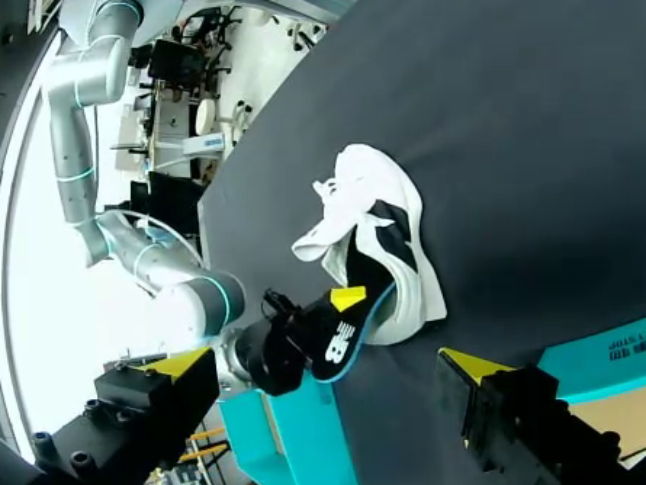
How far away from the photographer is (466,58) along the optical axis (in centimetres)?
32.5

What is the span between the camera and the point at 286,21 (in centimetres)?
205.1

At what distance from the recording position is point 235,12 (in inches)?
115.88

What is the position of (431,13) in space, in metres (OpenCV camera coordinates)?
(0.166, -0.351, 0.353)

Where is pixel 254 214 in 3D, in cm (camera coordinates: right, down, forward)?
(-17.9, -7.4, 79.0)

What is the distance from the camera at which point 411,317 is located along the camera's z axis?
1.131 feet

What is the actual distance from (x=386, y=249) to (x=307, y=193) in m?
0.292

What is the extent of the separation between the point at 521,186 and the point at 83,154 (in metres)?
0.689

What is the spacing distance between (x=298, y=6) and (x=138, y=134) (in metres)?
3.186

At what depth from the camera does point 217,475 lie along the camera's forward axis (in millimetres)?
2499

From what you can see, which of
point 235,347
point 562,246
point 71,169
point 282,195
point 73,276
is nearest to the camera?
point 562,246

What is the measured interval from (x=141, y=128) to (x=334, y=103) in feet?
10.859

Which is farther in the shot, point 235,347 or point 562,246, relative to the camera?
point 235,347

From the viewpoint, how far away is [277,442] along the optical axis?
0.764 m

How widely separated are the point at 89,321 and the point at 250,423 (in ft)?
8.451

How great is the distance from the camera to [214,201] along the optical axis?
1044 mm

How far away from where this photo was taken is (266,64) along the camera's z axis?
7.529 feet

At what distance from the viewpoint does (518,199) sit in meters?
0.296

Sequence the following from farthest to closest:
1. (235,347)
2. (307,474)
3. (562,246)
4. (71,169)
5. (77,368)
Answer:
(77,368) → (307,474) → (71,169) → (235,347) → (562,246)

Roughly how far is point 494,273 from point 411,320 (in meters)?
0.115

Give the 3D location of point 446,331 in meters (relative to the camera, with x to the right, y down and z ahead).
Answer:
(0.165, 0.120, 0.375)

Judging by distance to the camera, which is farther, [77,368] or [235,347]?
[77,368]

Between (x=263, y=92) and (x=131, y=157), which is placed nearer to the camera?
(x=263, y=92)
